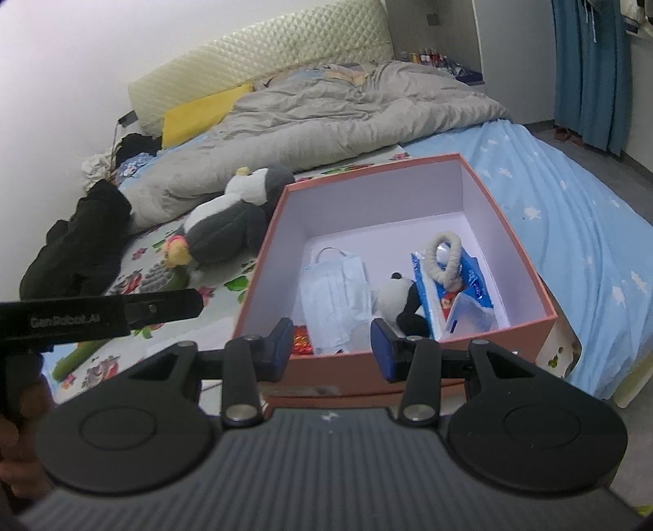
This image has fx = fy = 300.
Between the surface at (574,184) and the surface at (526,119), the one that comes first in depth is the surface at (574,184).
Looking through the camera, the surface at (433,333) is about 289 millimeters away.
Taking depth into account, the surface at (433,333) and the surface at (280,249) are 256 millimeters apart.
A straight line from the surface at (227,255) to the surface at (337,181) would be 249 millimeters long.
The distance from the camera to the surface at (398,73) exceeds that to the surface at (337,181) by 563 millimeters.
The surface at (227,255) sits 554 millimeters from the camera.
Looking through the camera, the surface at (280,249) is about 449 millimeters away.
